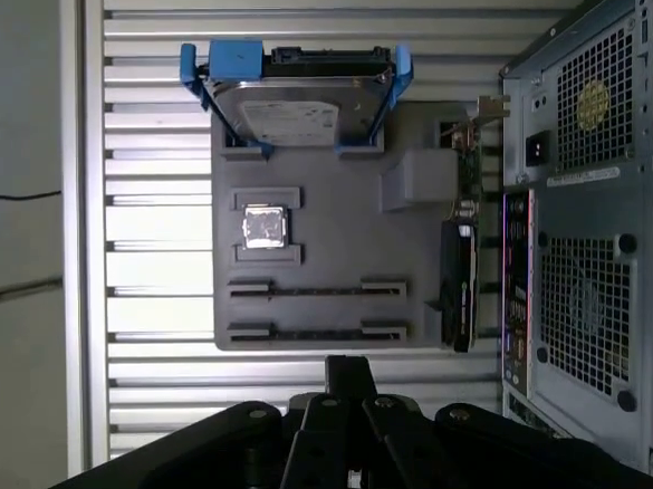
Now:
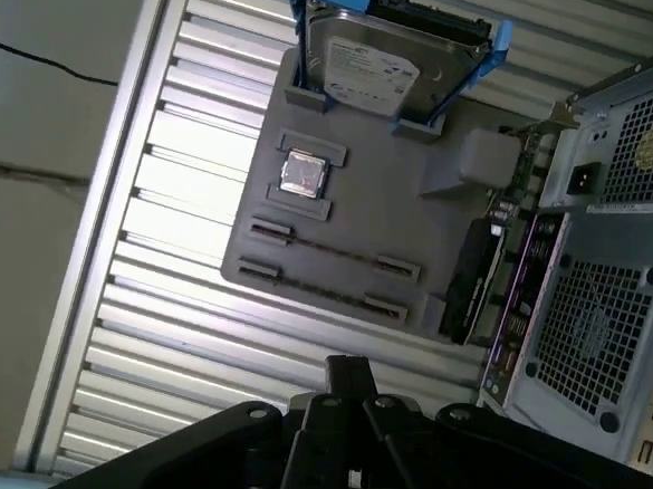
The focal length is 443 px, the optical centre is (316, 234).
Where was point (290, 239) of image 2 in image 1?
[271, 295]
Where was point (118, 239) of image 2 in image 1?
[108, 342]
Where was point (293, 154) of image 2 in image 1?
[249, 211]
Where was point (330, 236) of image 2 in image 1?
[311, 277]
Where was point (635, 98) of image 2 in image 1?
[561, 59]
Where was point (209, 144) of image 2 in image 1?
[166, 224]
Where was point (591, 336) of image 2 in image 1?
[586, 314]
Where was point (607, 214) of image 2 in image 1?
[567, 186]
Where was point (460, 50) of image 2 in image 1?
[367, 82]
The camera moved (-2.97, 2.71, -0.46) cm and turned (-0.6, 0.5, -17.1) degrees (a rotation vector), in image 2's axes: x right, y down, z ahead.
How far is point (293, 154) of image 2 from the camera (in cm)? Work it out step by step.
In image 1: (249, 211)
Lens distortion: small
With the camera's turn undone = (249, 211) rotated by (0.6, -0.5, 17.1) degrees = (255, 187)
Disparity in x = 255 − 293 = -38 px
Pixels from centre = 255 − 316 = -61 px
Depth = (focal length × move right − pixels from centre × move ahead) / disparity = (443 × (-2.97) − (-61) × (-0.46)) / (-38) = (-1315.71 − 28.06) / (-38) = -1343.77 / (-38) = 35.4 cm
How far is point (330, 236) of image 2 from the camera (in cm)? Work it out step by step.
In image 1: (311, 277)
Lens distortion: small
With the camera's turn undone = (311, 277) rotated by (0.6, -0.5, 17.1) degrees = (295, 268)
Disparity in x = 295 − 330 = -35 px
Pixels from centre = 295 − 316 = -21 px
Depth = (focal length × move right − pixels from centre × move ahead) / disparity = (443 × (-2.97) − (-21) × (-0.46)) / (-35) = (-1315.71 − 9.66) / (-35) = -1325.37 / (-35) = 37.9 cm
